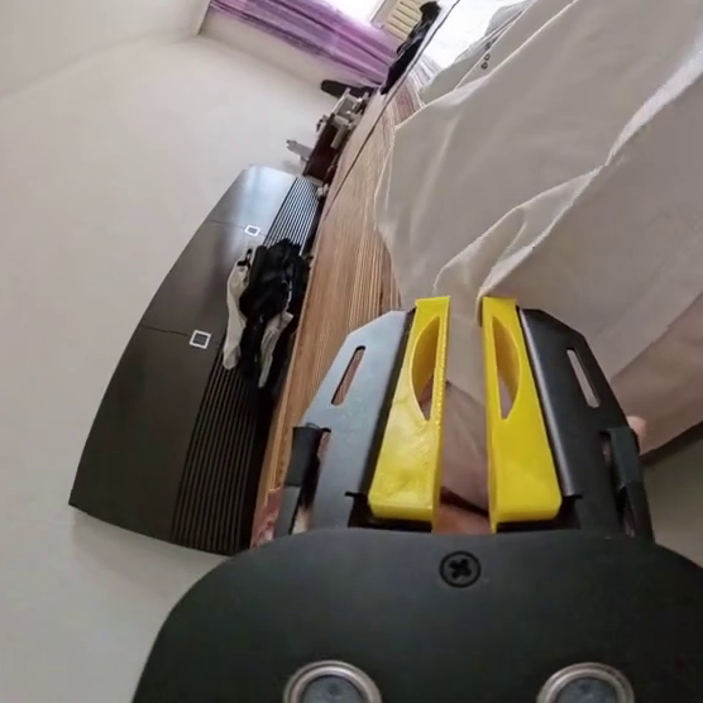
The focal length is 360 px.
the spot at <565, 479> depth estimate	0.06 m
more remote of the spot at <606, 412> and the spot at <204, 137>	the spot at <204, 137>
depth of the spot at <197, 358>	1.43 m
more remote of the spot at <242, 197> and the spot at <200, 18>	the spot at <200, 18>
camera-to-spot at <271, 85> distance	3.20 m
